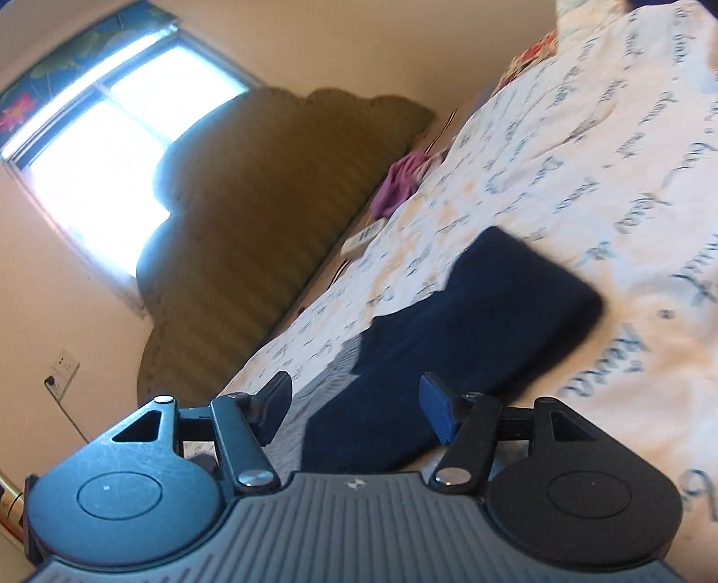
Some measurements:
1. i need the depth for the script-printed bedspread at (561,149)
About 0.238m
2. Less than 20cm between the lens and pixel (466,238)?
No
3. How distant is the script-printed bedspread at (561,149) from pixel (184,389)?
About 1.098m
